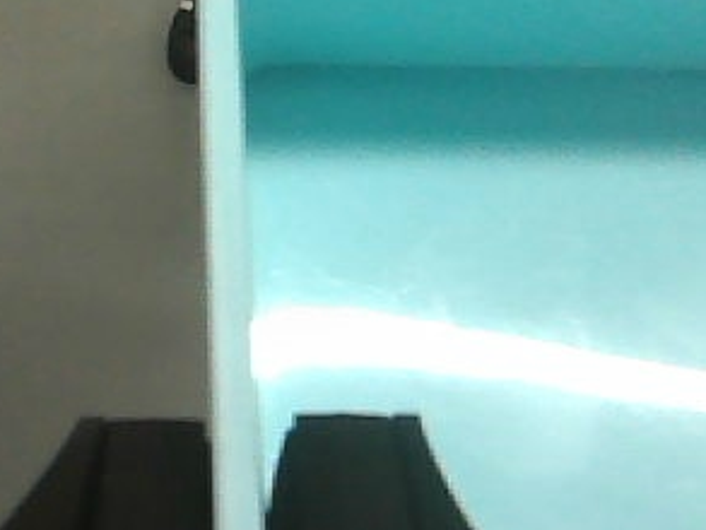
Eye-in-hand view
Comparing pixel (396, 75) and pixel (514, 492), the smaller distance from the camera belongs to pixel (514, 492).
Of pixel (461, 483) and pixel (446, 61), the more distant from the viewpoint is pixel (446, 61).
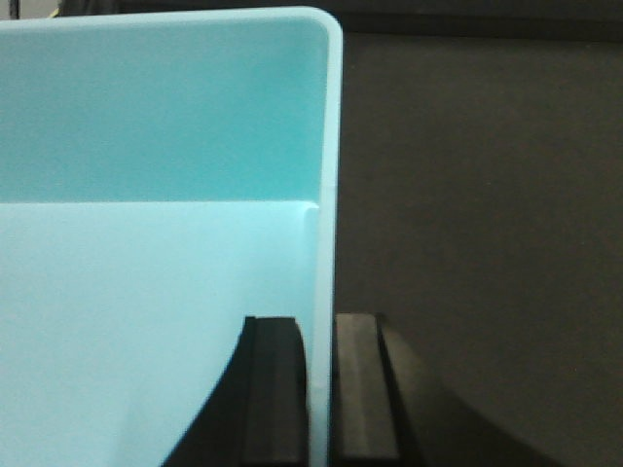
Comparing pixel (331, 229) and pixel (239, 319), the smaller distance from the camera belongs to pixel (331, 229).
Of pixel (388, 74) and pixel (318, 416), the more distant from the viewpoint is pixel (388, 74).
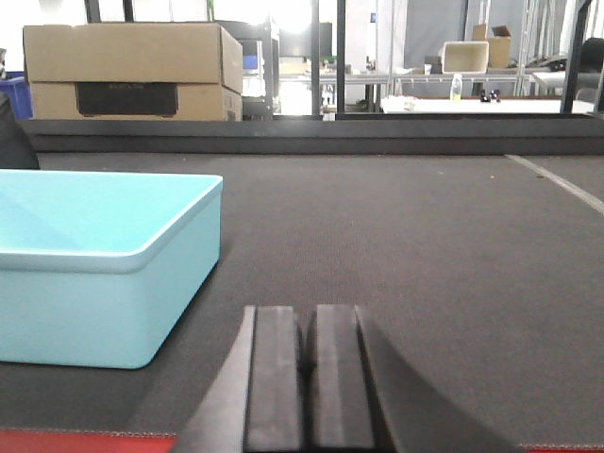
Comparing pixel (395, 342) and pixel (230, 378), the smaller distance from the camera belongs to pixel (230, 378).
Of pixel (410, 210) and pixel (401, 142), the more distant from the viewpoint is pixel (401, 142).
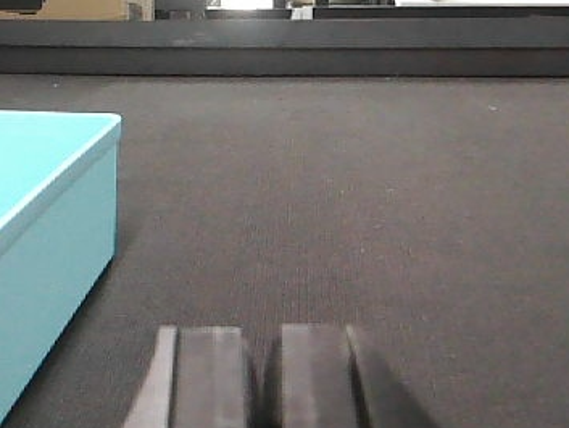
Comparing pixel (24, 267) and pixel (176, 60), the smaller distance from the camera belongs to pixel (24, 267).
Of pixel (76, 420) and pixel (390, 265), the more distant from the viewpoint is pixel (390, 265).
